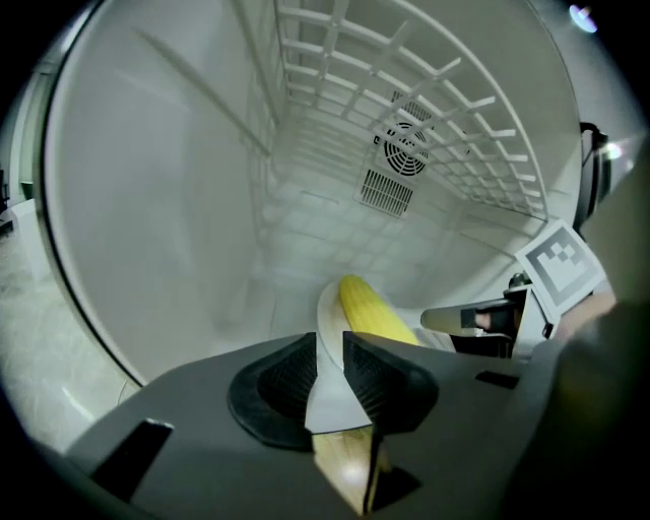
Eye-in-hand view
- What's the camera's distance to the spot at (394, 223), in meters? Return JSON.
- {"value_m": 0.240}
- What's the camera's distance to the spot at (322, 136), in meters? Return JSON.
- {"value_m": 0.170}
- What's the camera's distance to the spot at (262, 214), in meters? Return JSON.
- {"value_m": 0.203}
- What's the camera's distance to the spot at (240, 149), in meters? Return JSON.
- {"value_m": 0.103}
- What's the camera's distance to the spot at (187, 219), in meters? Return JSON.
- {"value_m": 0.066}
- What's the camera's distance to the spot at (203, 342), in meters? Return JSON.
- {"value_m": 0.096}
